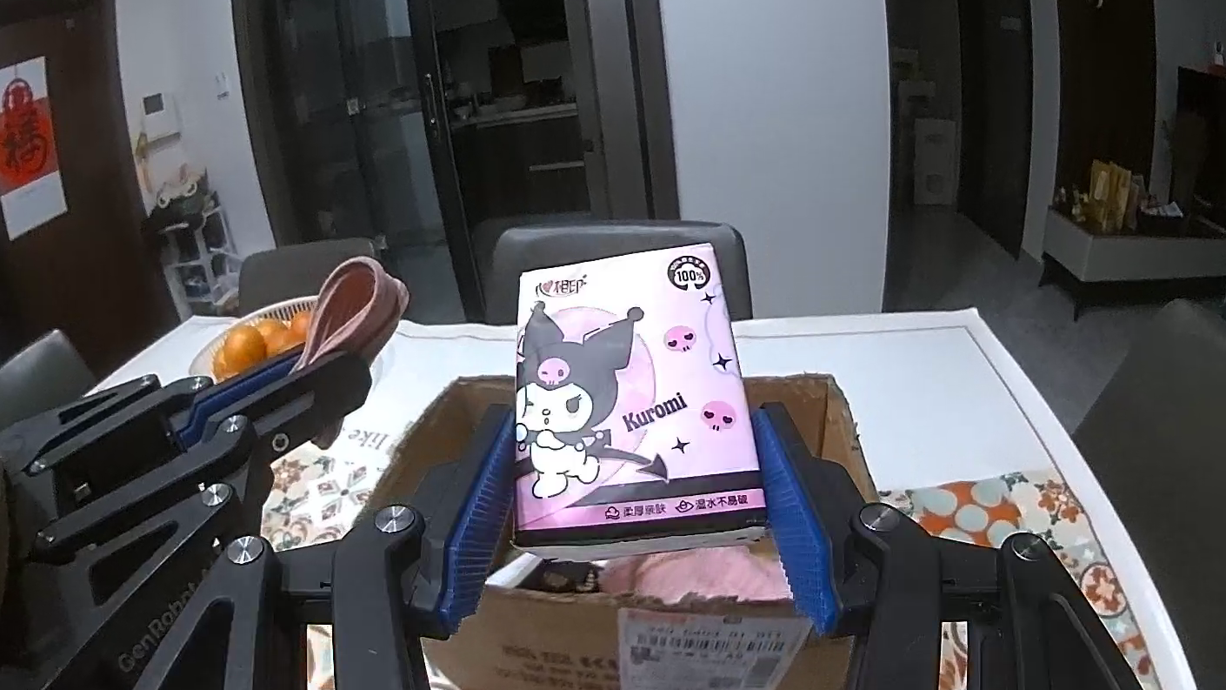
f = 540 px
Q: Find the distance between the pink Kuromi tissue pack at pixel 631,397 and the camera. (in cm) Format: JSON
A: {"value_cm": 11.1}
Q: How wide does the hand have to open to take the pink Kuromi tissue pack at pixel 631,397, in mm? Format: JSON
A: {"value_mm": 50}
